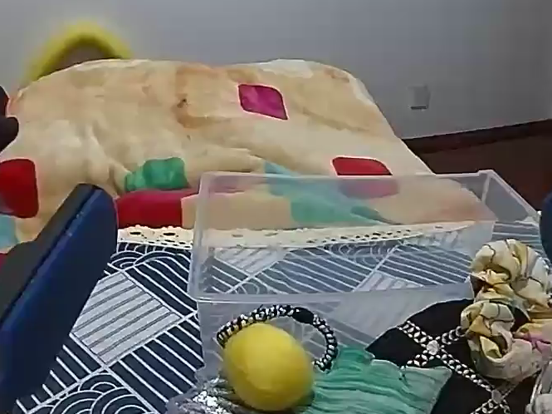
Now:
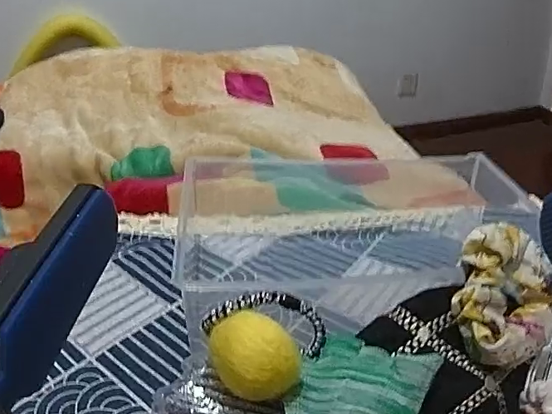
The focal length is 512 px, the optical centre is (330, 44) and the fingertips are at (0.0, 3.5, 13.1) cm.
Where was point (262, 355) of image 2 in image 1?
[275, 367]
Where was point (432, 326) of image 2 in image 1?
[440, 340]
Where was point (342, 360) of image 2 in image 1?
[353, 372]
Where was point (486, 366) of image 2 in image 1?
[493, 379]
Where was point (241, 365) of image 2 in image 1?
[255, 376]
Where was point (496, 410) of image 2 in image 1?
out of view
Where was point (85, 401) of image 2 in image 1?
[99, 409]
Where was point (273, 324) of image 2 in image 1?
[286, 336]
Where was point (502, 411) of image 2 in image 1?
out of view
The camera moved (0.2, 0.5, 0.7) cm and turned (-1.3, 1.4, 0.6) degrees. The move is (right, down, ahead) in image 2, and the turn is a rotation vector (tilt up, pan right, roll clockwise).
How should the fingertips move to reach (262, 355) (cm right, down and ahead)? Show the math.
Same point in image 1: (275, 367)
Lens distortion: too large to triangulate
Depth by eye ~ 20.6 cm
Right of the camera ~ -3.2 cm
Down from the camera ~ 14.5 cm
Offset = (right, down, depth) - fingertips = (-3.2, 14.5, 20.6) - (0.0, 3.5, 13.1) = (-3.2, 11.0, 7.5) cm
Between the fingers? no
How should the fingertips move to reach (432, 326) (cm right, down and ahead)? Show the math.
Same point in image 1: (440, 340)
Lens distortion: too large to triangulate
Depth by eye ~ 25.0 cm
Right of the camera ~ 5.6 cm
Down from the camera ~ 15.7 cm
Offset = (right, down, depth) - fingertips = (5.6, 15.7, 25.0) - (0.0, 3.5, 13.1) = (5.6, 12.2, 11.9) cm
Between the fingers? no
